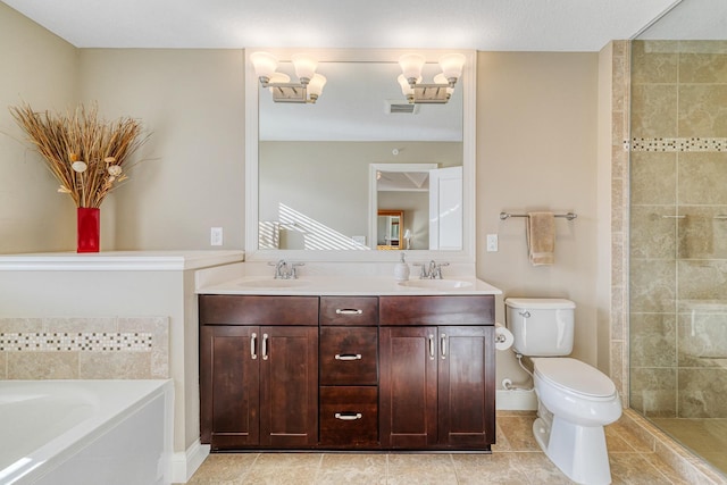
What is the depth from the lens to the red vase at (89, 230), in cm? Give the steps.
Edge pixels: (88, 207), (88, 253)
Real size across the line of sight ~ 25.4 cm
Size in the image = 253 - 207 = 46 px
Focal length ~ 360 px
Depth = focal length * real size / size in the image = 360 * 25.4 / 46 = 198.8 cm
